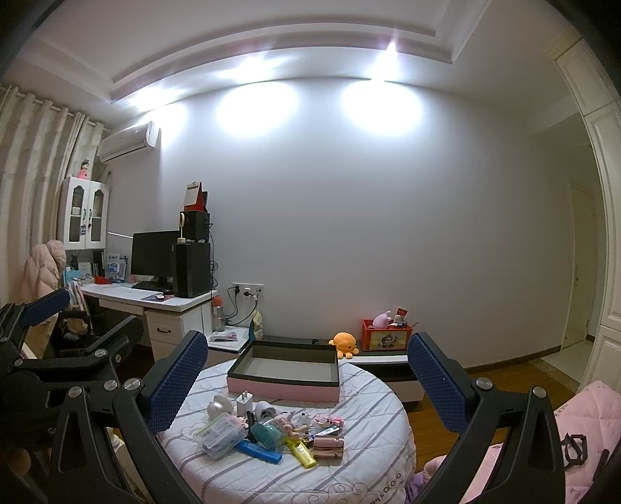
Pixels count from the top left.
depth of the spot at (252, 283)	1.75 m
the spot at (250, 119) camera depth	1.67 m
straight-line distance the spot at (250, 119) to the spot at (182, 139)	0.66 m
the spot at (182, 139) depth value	1.73 m
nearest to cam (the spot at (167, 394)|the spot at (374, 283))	the spot at (167, 394)
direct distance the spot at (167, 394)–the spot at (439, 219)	1.91 m
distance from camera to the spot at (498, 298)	1.58 m
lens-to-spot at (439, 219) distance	1.60 m
